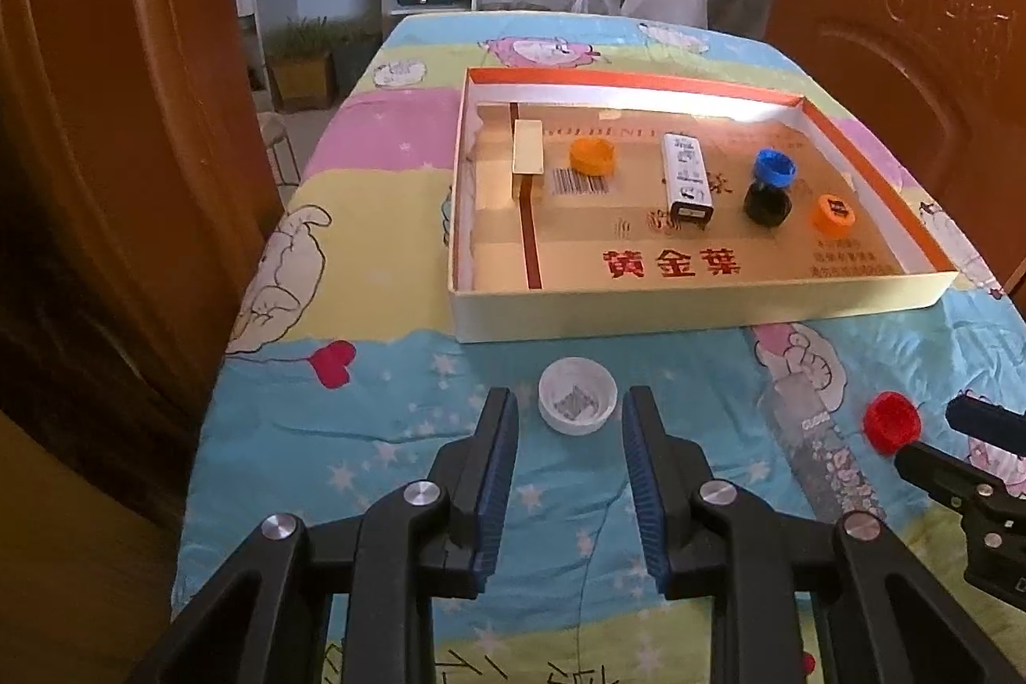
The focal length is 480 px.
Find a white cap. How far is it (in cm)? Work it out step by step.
Pixel: (577, 405)
Opposite edges: (577, 356), (577, 436)
Size in the image = 436 - 356 = 80 px
Real size ≈ 3.2 cm
Depth = focal length × real size / size in the image = 480 × 3.2 / 80 = 19.2 cm
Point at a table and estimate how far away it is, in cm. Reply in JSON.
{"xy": [391, 435], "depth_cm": 16.7}
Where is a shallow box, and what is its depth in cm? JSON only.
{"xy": [689, 310], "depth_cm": 20.8}
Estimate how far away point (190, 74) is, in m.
0.143
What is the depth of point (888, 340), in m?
0.230
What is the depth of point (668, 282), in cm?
24.1
